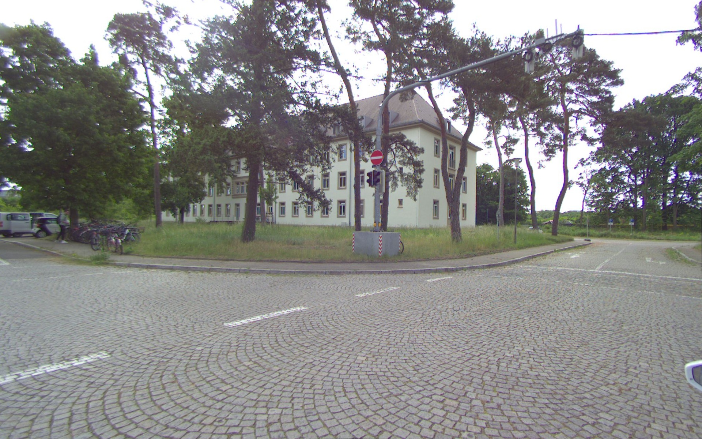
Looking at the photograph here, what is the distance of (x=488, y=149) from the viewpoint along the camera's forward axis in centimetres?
4534

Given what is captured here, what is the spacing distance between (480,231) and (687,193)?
76.8m

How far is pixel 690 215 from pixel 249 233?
93.3 m

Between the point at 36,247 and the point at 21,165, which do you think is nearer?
the point at 36,247

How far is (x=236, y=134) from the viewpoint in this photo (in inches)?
582

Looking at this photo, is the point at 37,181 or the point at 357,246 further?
the point at 37,181

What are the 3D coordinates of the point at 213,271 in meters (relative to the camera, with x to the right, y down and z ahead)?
(-4.06, 1.37, 10.43)

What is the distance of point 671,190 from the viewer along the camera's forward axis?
239ft

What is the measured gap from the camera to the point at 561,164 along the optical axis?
118 ft

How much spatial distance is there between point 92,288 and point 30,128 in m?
18.1

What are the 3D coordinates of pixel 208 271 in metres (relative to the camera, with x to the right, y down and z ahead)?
(-4.21, 1.37, 10.43)

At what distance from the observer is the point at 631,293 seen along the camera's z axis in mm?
7771

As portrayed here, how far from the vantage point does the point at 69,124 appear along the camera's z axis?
22866mm

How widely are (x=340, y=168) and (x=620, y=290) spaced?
131 ft

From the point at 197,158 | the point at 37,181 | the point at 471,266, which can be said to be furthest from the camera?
the point at 37,181

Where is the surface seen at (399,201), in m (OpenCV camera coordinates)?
(5.18, -2.29, 40.47)

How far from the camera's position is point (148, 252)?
46.0 ft

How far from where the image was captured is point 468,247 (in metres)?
17.7

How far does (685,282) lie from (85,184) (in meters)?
30.9

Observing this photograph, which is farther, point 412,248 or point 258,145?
point 412,248

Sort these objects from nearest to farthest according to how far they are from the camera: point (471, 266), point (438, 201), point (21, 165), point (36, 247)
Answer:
point (471, 266) < point (36, 247) < point (21, 165) < point (438, 201)

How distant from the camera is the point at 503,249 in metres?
18.6

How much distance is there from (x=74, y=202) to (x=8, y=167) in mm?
3645
